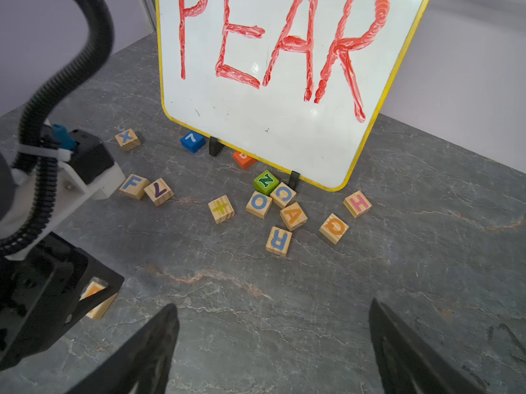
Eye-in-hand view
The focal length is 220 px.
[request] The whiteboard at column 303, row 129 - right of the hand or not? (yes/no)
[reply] yes
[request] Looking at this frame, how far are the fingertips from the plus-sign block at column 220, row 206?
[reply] The distance separating the plus-sign block at column 220, row 206 from the fingertips is 24.8cm.
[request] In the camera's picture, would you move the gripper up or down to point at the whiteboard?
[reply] Pointing the TCP at the whiteboard means moving it in the image up.
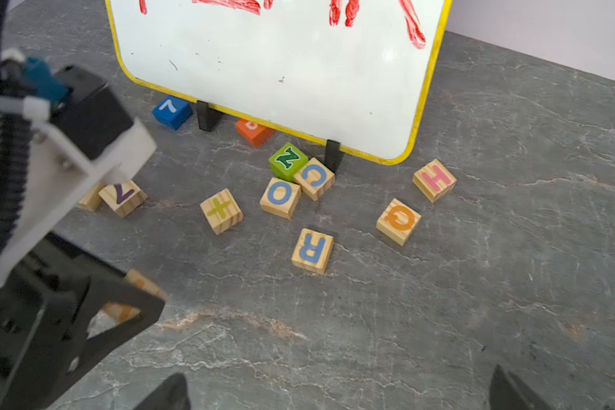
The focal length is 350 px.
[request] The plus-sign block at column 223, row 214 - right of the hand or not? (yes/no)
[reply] no
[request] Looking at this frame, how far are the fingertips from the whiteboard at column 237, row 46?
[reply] The distance separating the whiteboard from the fingertips is 32.3cm.
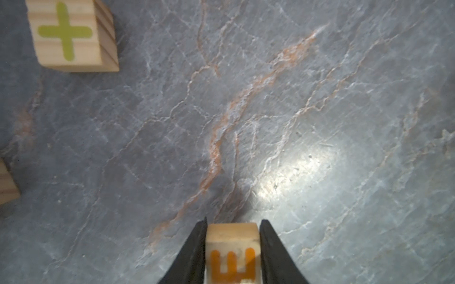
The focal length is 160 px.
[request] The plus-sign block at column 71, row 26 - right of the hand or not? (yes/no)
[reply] no
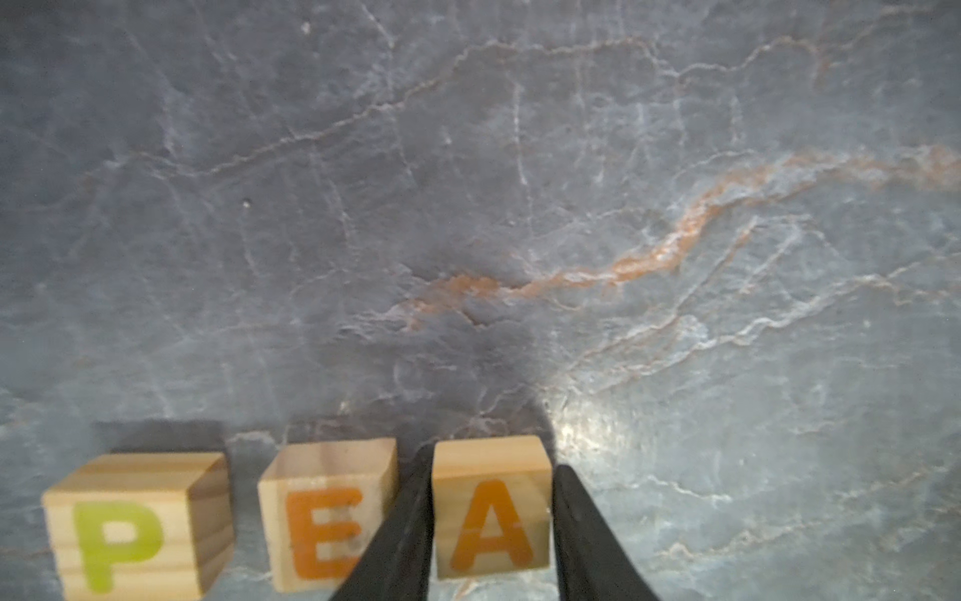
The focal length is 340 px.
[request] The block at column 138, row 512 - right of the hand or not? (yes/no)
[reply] no
